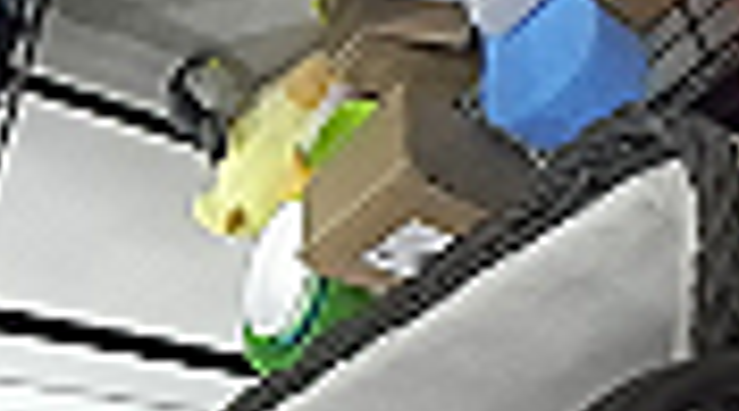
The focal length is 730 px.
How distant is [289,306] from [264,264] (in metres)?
0.089

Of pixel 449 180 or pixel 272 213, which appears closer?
pixel 449 180

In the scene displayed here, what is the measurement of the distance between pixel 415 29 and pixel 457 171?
0.179m

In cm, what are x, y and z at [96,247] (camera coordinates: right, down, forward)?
(-47.7, 7.5, 128.5)

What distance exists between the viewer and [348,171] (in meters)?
0.611

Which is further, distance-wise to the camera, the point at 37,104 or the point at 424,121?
the point at 37,104

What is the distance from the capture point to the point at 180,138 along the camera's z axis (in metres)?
0.988

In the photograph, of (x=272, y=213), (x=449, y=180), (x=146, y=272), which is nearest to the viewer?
(x=449, y=180)

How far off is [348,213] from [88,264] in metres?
0.886

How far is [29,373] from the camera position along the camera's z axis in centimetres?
160.9

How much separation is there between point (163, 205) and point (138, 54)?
31.0 centimetres

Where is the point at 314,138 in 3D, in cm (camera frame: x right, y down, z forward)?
(-6.2, -7.6, 85.6)

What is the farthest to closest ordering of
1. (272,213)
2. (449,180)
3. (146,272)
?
(146,272) > (272,213) > (449,180)

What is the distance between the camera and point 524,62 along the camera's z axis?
57.0cm

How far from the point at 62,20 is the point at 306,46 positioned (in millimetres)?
297

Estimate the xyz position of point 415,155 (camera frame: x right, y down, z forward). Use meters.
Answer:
(0.035, -0.037, 0.551)

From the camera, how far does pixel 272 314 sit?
2.598 feet

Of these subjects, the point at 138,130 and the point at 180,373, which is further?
the point at 180,373

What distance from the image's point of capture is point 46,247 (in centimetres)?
127.5

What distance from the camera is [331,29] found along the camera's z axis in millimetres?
750

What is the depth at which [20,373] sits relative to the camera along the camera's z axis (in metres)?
1.605

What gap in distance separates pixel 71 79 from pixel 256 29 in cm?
25.9

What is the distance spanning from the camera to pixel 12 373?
1.603 metres
